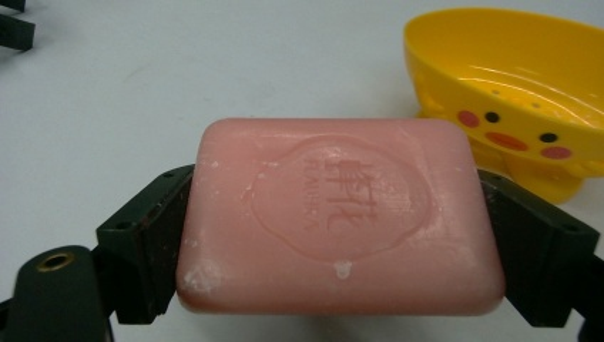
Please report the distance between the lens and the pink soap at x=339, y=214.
about 2.9 inches
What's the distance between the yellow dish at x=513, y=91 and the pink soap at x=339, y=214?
about 5.8 inches
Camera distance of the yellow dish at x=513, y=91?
about 6.5 inches
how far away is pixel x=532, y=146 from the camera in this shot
about 5.0 inches
